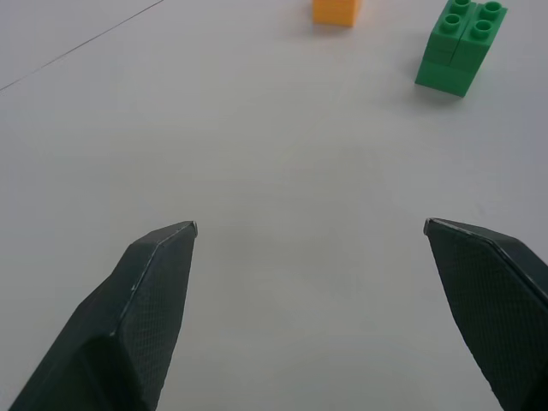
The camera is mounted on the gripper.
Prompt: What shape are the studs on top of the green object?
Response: Round, like short cylinders.

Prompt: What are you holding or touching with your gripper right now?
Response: Nothing; the gripper's fingers are open and the space between them is empty.

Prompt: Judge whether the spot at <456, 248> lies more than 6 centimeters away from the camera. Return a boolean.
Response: True

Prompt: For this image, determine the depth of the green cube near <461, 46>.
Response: It's about 17.9 centimeters away.

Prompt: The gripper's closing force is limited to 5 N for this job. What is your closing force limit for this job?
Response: The closing force limit is 5 N.

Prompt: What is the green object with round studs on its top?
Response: It is a toy building block, or a couple of them stacked together.

